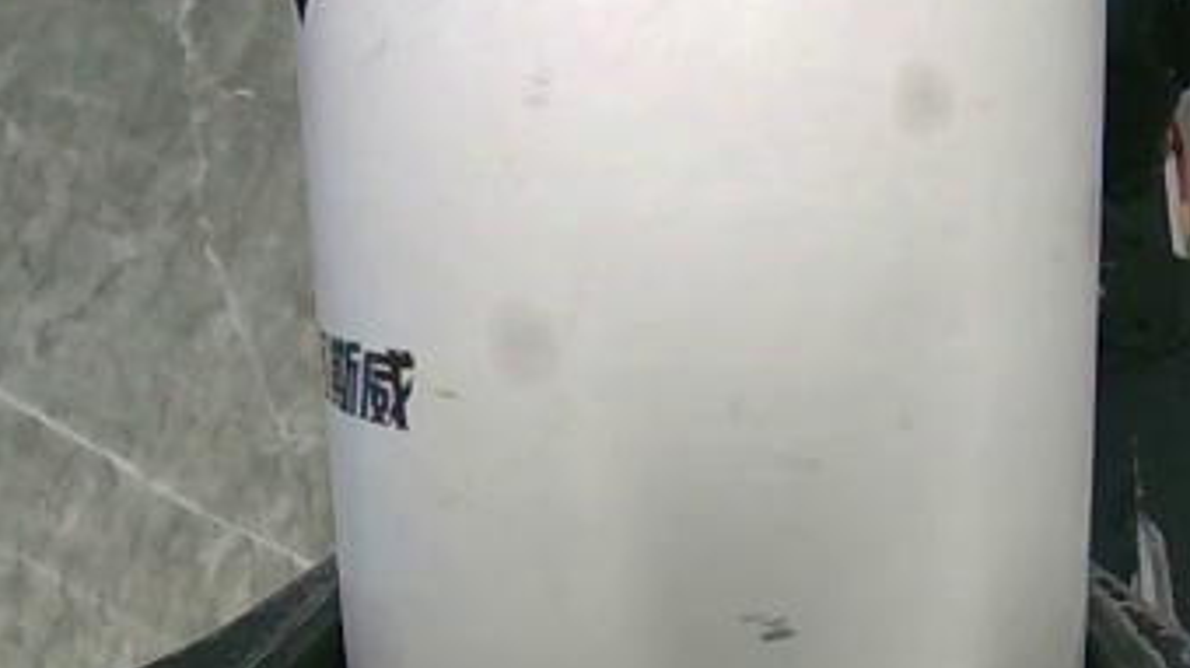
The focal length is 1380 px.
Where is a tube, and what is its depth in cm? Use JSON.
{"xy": [712, 403], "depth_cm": 8.6}
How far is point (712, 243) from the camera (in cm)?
8.4
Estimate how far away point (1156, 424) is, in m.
0.47
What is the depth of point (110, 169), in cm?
50.4
